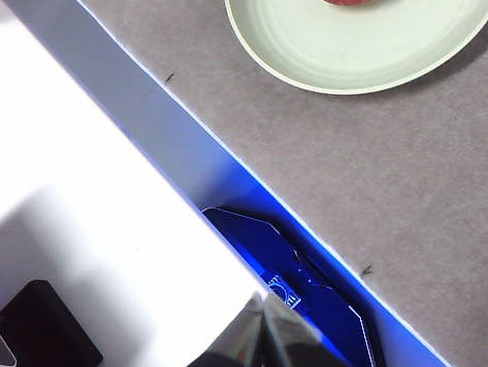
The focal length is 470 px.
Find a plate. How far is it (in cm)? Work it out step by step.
Pixel: (319, 46)
Edge pixels: (234, 31), (478, 31)
Size in pixels = 478 - 234 = 244 px
Actual size ≈ 16.7 cm
Distance = focal length × actual size / size in pixels = 470 × 16.7 / 244 = 32.2 cm
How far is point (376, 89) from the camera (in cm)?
31.9
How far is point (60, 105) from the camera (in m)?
0.401
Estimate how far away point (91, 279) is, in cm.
37.2
